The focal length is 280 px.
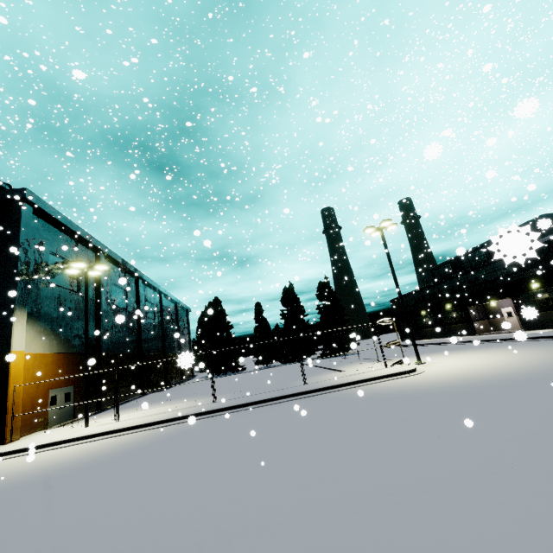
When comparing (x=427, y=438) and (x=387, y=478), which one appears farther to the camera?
(x=427, y=438)

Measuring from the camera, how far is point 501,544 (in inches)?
126

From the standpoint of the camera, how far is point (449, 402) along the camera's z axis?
9125 mm

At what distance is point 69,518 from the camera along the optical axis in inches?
230

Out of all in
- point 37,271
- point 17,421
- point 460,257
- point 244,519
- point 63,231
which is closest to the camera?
point 244,519

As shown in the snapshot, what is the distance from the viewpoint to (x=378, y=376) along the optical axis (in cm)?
1534

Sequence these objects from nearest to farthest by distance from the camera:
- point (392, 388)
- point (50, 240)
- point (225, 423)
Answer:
point (225, 423) < point (392, 388) < point (50, 240)

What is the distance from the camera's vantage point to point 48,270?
69.5ft

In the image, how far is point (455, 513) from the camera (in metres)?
3.86

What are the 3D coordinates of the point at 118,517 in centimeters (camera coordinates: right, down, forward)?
(-314, 479, 550)

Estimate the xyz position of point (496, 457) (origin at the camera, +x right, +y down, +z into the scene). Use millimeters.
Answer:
(4107, 3381, 5164)

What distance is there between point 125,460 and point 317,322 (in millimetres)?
36258

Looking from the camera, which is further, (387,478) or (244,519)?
(387,478)

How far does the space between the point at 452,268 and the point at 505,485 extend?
138ft

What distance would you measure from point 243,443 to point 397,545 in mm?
6105

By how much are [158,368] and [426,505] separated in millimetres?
44115

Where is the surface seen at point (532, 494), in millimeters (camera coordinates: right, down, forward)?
(3688, 3141, 3980)

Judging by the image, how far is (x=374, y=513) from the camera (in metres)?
4.18

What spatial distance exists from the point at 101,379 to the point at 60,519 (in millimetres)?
22917

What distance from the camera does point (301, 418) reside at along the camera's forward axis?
34.2ft

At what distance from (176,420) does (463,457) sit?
12.8 metres

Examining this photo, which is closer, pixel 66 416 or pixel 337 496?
pixel 337 496

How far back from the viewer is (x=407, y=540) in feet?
11.6
